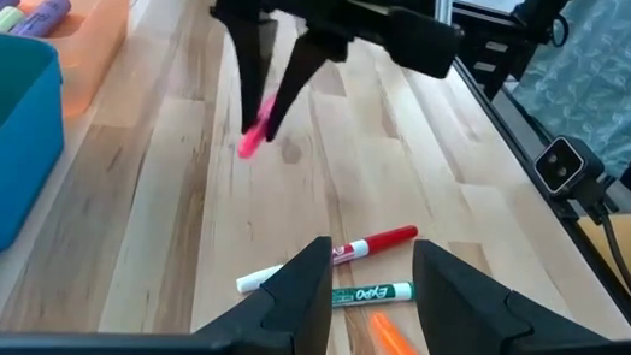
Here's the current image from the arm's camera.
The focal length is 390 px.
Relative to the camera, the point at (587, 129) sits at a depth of 218 cm.
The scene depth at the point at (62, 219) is 24 cm.
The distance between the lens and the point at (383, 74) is 48 cm.
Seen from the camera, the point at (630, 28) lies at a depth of 194 cm.
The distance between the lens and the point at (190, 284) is 23 cm.
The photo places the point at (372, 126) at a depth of 39 cm.
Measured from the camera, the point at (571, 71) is 227 cm away.
